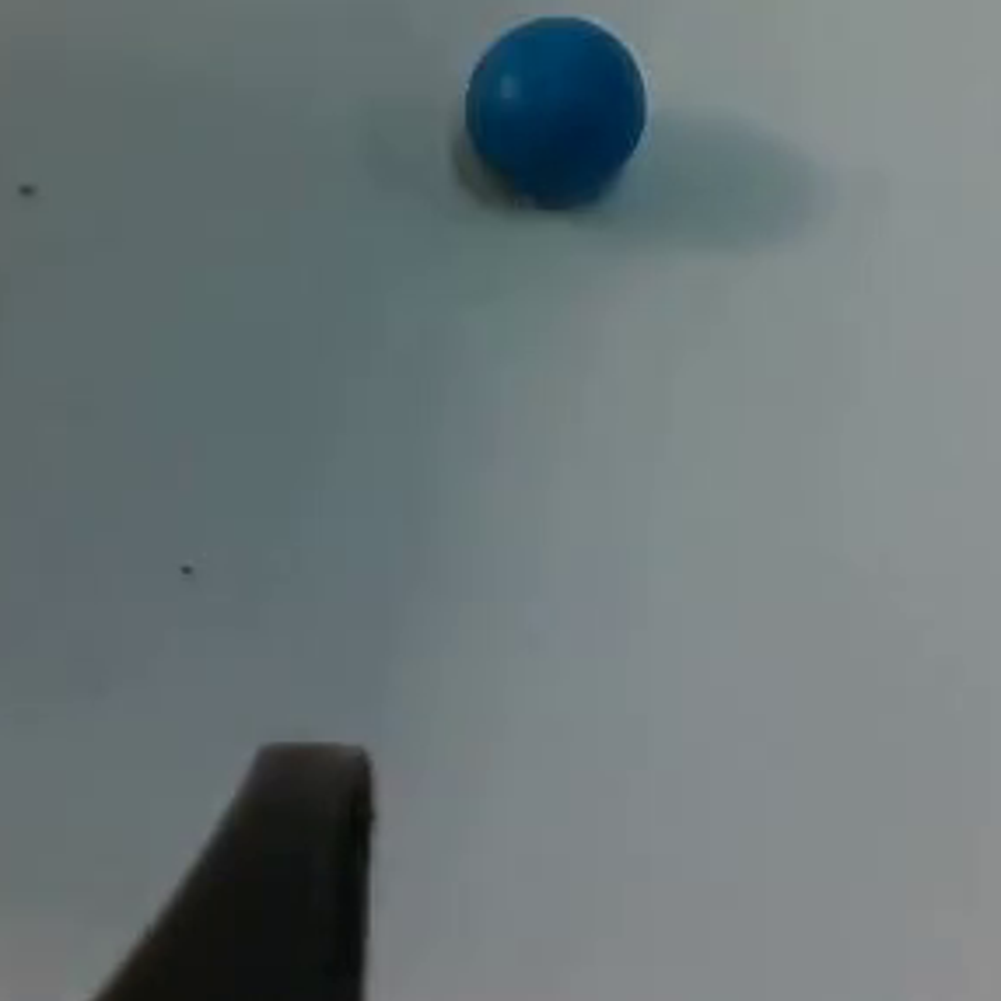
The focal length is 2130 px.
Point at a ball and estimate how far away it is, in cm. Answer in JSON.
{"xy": [554, 103], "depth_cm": 50.0}
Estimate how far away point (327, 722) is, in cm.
43.3
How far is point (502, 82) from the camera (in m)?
0.51
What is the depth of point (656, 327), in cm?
50.4
